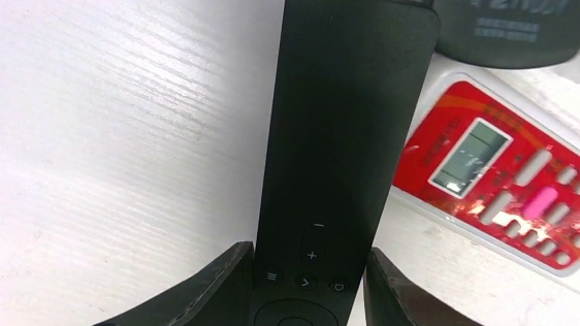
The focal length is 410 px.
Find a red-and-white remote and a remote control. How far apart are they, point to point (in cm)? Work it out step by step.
Red-and-white remote: pixel (519, 188), depth ≈ 14.8 cm
Remote control: pixel (339, 110), depth ≈ 11.0 cm
Gap in the image plane ≈ 7.0 cm
Depth gap = 14.8 - 11.0 = 3.8 cm
Straight-line distance = sqrt(gap in the image plane^2 + depth gap^2) = sqrt(7.0^2 + 3.8^2) = 8.0 cm
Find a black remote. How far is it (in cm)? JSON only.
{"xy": [509, 7], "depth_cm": 10.9}
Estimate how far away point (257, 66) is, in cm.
13.5
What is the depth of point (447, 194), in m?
0.148
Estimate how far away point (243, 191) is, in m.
0.159
